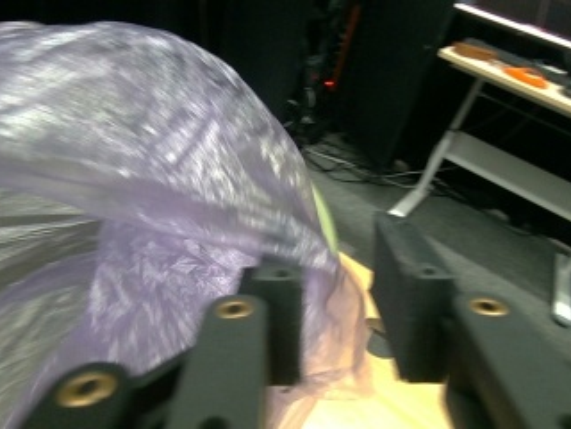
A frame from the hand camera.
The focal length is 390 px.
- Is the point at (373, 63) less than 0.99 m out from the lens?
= No
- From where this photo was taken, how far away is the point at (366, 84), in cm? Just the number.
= 179.9
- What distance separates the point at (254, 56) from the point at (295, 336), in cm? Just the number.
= 154.9
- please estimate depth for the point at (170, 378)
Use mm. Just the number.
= 63
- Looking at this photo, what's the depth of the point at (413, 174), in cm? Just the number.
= 200.4
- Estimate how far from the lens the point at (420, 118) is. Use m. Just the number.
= 1.742
